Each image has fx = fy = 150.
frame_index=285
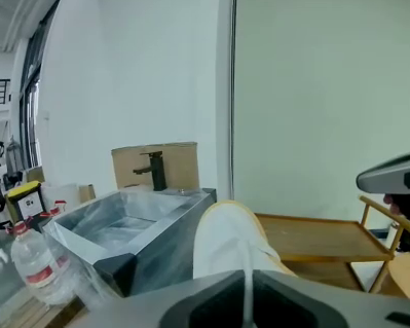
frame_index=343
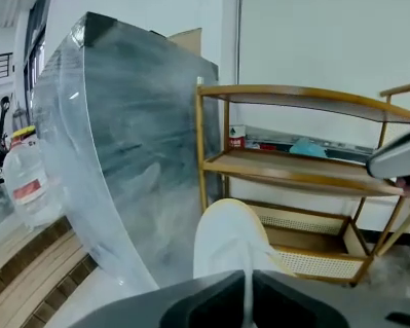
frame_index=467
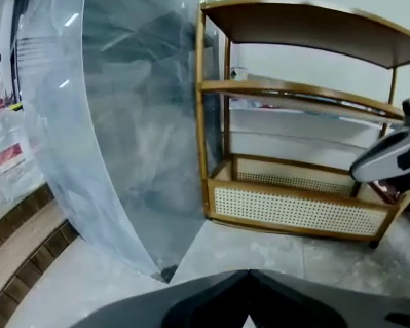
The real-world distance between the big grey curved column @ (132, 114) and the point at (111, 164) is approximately 9.4 cm.
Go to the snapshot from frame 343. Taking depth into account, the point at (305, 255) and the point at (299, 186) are 27.0 cm apart.
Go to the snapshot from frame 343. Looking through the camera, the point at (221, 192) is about 78.2 cm away.
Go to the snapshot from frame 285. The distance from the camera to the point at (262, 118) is 76.1 cm.
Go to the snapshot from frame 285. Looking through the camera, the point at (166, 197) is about 64.6 cm away.
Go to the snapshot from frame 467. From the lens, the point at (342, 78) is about 52.8 cm away.
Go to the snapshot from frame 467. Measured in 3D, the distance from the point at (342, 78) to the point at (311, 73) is 15.8 cm.
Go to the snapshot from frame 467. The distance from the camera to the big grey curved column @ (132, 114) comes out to 28.1 cm.
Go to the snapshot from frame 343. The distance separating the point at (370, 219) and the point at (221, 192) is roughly 84.4 cm.
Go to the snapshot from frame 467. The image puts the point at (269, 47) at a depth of 63.0 cm.
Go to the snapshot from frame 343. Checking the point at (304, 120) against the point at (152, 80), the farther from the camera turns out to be the point at (304, 120).
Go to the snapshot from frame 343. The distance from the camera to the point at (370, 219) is 48.8 cm.
